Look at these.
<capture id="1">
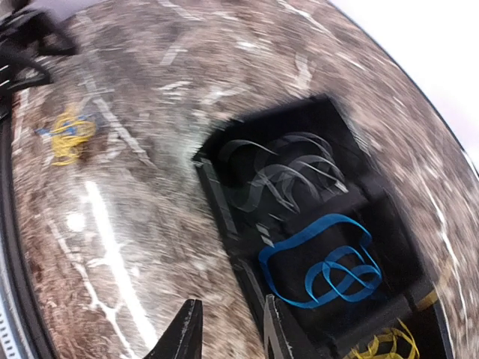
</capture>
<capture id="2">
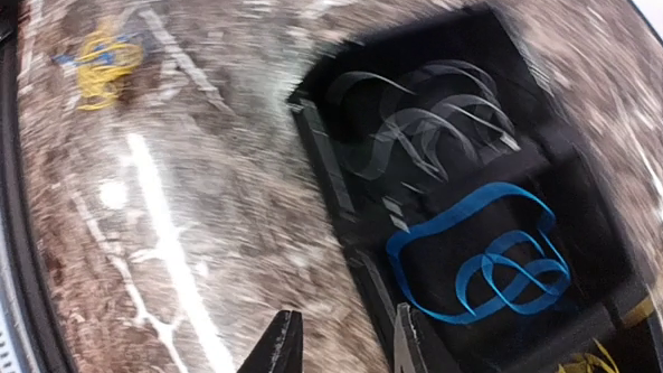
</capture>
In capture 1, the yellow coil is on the left.
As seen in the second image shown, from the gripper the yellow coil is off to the left.
